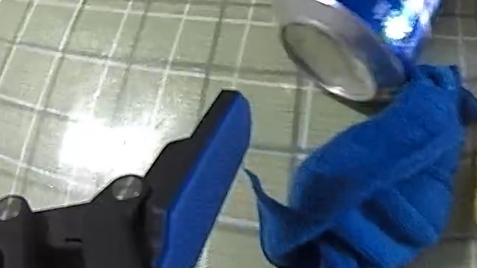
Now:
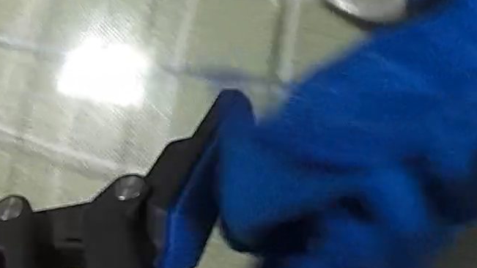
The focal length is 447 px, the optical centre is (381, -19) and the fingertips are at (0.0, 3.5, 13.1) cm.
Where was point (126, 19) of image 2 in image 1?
[181, 104]
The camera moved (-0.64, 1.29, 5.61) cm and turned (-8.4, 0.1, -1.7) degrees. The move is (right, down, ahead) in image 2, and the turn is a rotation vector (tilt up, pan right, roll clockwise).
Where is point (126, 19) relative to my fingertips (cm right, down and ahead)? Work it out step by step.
Same point in image 1: (181, 104)
Lens distortion: too large to triangulate
Depth ~ 13.6 cm
Right of the camera ~ -8.8 cm
Down from the camera ~ 1.3 cm
Offset = (right, down, depth) - fingertips = (-8.8, 1.3, 13.6) - (0.0, 3.5, 13.1) = (-8.8, -2.2, 0.5) cm
Between the fingers? no
